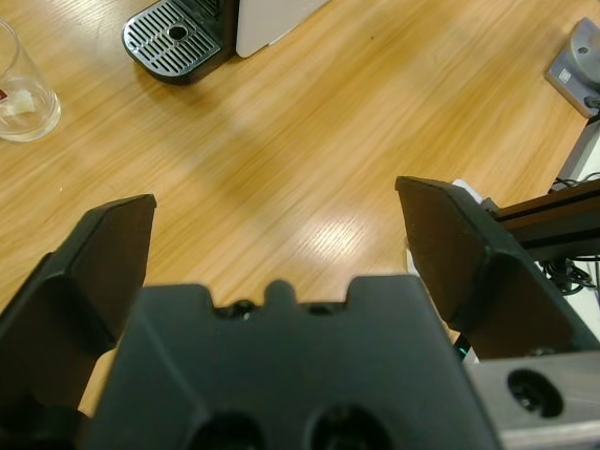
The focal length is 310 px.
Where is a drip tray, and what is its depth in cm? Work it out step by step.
Position in the image: (163, 38)
Opposite edges: (138, 14), (194, 69)
Size in the image = √((194 - 138)² + (69 - 14)²) = 78 px
Real size ≈ 8.3 cm
Distance from the camera = focal length · real size / size in the image = 310 · 8.3 / 78 = 33.0 cm
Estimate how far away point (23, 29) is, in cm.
31.7
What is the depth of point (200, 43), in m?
0.325
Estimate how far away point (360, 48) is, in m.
0.398
